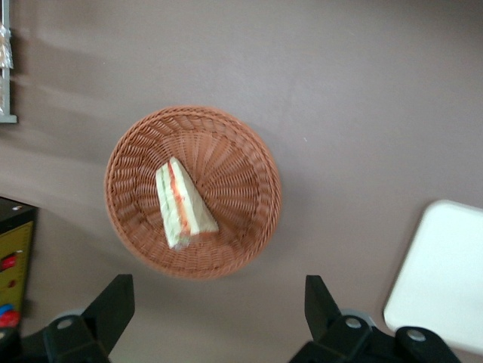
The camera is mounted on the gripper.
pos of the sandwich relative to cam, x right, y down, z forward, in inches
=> (-3.6, 1.1, 17.2)
